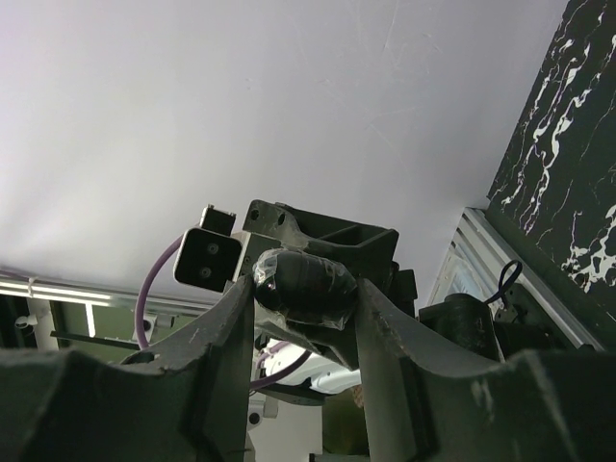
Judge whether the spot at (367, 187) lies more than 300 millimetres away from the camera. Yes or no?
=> yes
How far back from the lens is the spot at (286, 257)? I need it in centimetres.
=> In this image, the depth of the spot at (286, 257) is roughly 13.3 centimetres.
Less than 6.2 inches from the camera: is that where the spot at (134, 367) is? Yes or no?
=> yes
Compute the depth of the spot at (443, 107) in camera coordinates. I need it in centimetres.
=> The spot at (443, 107) sits 59.3 centimetres from the camera.
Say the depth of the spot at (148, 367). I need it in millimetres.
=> From the viewpoint of this photo, the spot at (148, 367) is 65 millimetres away.
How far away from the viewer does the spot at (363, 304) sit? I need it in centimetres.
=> Measured from the camera, the spot at (363, 304) is 11.8 centimetres away.
